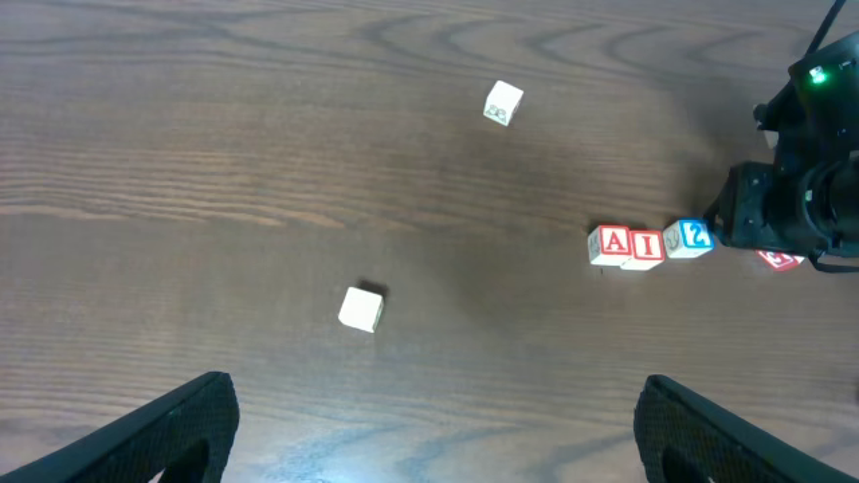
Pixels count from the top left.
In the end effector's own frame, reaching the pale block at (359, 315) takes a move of 64 mm to the left, 153 mm down and 242 mm forward.
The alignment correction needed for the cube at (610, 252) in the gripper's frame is 164 mm to the right and 115 mm down.
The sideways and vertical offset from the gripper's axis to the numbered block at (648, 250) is 202 mm to the right and 114 mm down.
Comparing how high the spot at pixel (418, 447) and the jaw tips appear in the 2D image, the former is lower.
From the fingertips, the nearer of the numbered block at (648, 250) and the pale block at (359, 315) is the pale block.
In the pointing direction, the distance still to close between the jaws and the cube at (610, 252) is 289 mm.
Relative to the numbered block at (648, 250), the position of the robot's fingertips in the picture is lower.
